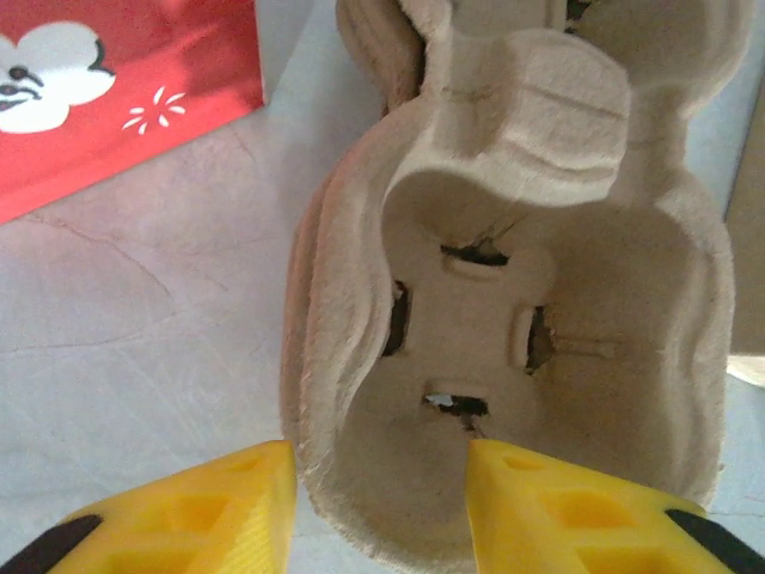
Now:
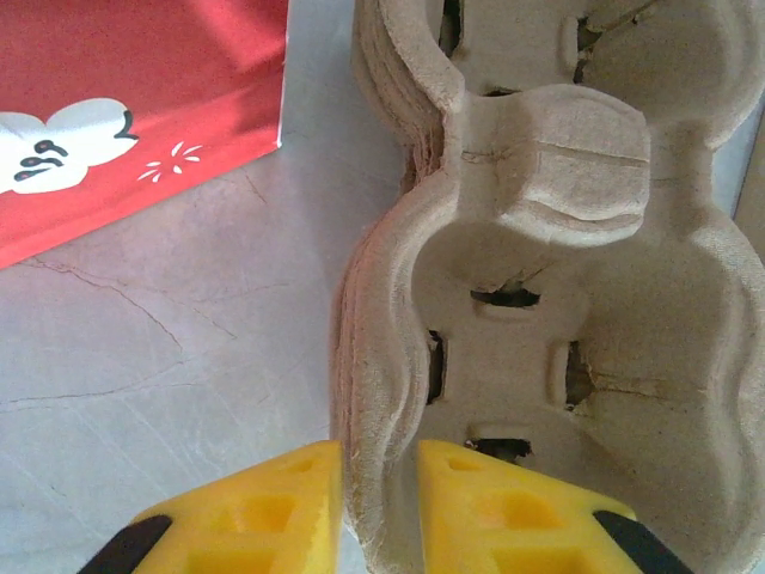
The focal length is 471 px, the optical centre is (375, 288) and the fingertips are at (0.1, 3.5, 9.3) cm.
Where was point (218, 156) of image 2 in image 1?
[203, 108]
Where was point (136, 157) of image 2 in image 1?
[118, 99]
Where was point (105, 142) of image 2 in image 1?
[81, 76]
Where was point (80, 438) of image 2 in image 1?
[78, 385]
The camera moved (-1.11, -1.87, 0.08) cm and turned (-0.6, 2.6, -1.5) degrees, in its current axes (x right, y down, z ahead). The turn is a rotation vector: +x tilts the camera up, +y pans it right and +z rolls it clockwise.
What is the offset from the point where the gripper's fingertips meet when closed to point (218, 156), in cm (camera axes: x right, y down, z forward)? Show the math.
Same point in image 1: (203, 108)
Lens distortion: small
Corrected for the turn = (203, 108) rotated by (0.6, -2.6, 1.5) degrees = (183, 94)
Disparity in y = 94 - 156 = -62 px
Pixels from centre = 94 - 288 = -194 px
Depth = (focal length * move down - pixels from centre * move ahead) / disparity = (471 * (-1.87) - (-194) * 0.08) / (-62) = (-880.77 - (-15.52)) / (-62) = -865.25 / (-62) = 14.0 cm
Right of the camera = (x - centre x) * depth / focal length = (218 - 375) * 14.0 / 471 = -4.7 cm
Down from the camera = (y - centre y) * depth / focal length = (156 - 288) * 14.0 / 471 = -3.9 cm
From the fingertips = (right, down, depth) - fingertips = (-4.7, -3.9, 14.0) - (0.1, 3.5, 9.3) = (-4.8, -7.4, 4.7) cm
Would closing now pinch that exact spot? no
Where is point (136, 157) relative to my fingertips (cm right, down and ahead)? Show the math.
Same point in image 1: (118, 99)
Lens distortion: small
Corrected for the turn = (118, 99) rotated by (0.6, -2.6, 1.5) degrees = (94, 81)
Disparity in y = 81 - 157 = -76 px
Pixels from centre = 81 - 288 = -207 px
Depth = (focal length * move down - pixels from centre * move ahead) / disparity = (471 * (-1.87) - (-207) * 0.08) / (-76) = (-880.77 - (-16.56)) / (-76) = -864.21 / (-76) = 11.4 cm
Right of the camera = (x - centre x) * depth / focal length = (136 - 375) * 11.4 / 471 = -5.8 cm
Down from the camera = (y - centre y) * depth / focal length = (157 - 288) * 11.4 / 471 = -3.2 cm
From the fingertips = (right, down, depth) - fingertips = (-5.8, -3.2, 11.4) - (0.1, 3.5, 9.3) = (-5.9, -6.7, 2.1) cm
Would closing now pinch that exact spot? no
